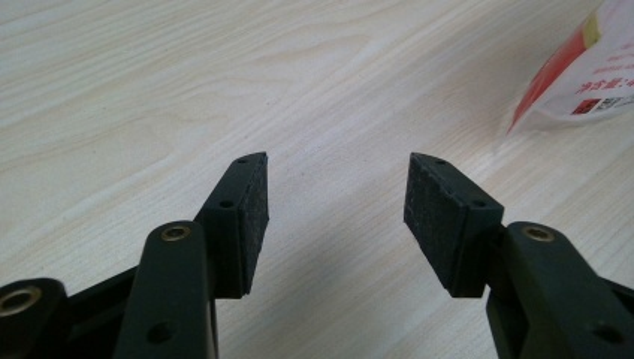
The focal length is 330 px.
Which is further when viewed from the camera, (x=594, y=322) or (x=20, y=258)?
(x=20, y=258)

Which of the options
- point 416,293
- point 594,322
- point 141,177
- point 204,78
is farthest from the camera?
point 204,78

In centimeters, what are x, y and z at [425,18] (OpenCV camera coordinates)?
(6.5, -9.7, 19.4)

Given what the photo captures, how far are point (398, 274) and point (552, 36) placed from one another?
17.2cm

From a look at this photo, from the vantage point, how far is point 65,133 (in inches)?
6.13

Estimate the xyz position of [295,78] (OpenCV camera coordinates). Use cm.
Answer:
(-1.1, -5.4, 17.2)

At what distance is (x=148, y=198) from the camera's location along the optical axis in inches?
5.62

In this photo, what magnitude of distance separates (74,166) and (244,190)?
11.4 centimetres

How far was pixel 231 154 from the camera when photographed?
0.500 feet

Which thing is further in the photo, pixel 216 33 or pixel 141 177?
pixel 216 33

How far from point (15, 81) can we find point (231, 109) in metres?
0.12

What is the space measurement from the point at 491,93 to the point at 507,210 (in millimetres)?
66

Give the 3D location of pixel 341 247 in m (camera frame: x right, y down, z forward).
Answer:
(0.010, 0.028, 0.135)

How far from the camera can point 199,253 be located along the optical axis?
6.6 centimetres

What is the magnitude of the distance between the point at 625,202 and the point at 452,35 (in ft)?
0.39

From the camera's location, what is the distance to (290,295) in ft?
0.41

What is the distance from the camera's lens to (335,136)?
0.16 meters

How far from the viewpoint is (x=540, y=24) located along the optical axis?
193 mm

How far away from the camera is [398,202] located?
144 millimetres

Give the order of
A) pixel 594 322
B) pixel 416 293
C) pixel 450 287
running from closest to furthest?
pixel 594 322 < pixel 450 287 < pixel 416 293

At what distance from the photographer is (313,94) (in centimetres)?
16.8

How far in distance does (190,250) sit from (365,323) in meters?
0.08

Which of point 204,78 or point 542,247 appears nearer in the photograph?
point 542,247
